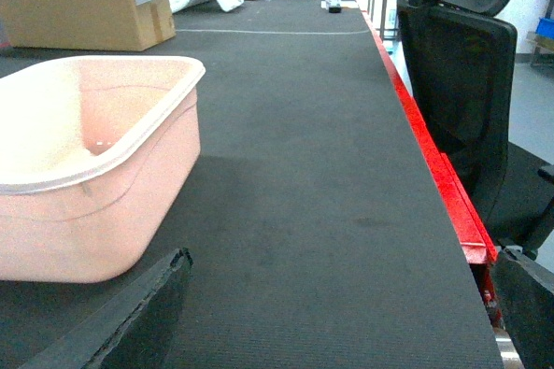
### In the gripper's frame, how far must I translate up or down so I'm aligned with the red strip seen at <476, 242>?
Down: 21.3 cm.

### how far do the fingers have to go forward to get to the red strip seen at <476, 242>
Approx. 26.1 cm.

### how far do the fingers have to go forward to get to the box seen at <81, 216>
Approx. 16.4 cm.

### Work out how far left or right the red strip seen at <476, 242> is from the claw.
Right: 18.7 cm.

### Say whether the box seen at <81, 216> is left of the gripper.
Yes.

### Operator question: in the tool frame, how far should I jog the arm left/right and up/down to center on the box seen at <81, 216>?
Left: 19.1 cm, then down: 10.8 cm.

